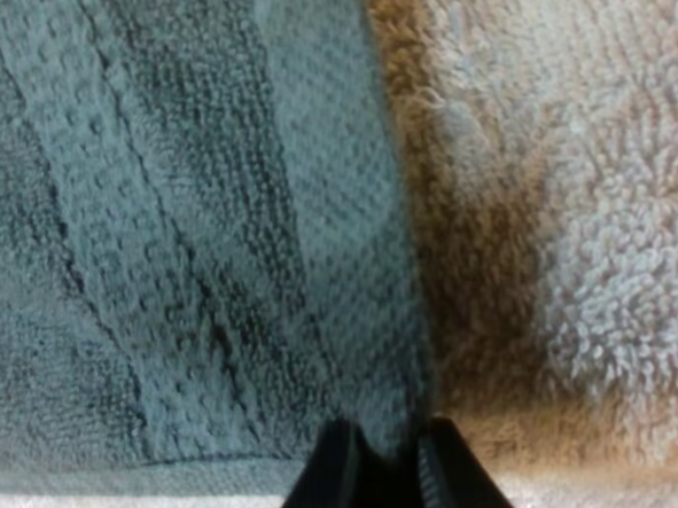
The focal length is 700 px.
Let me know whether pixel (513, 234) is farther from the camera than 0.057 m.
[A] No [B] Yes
[B] Yes
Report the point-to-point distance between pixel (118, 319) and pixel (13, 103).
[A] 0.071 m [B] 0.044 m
[B] 0.044 m
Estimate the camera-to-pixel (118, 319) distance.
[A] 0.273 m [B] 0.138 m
[B] 0.138 m
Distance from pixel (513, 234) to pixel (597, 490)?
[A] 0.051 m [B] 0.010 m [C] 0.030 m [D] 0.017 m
[A] 0.051 m
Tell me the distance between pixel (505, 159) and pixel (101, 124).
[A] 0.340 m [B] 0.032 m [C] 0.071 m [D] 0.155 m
[C] 0.071 m
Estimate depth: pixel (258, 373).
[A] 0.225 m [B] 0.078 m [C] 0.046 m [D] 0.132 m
[D] 0.132 m
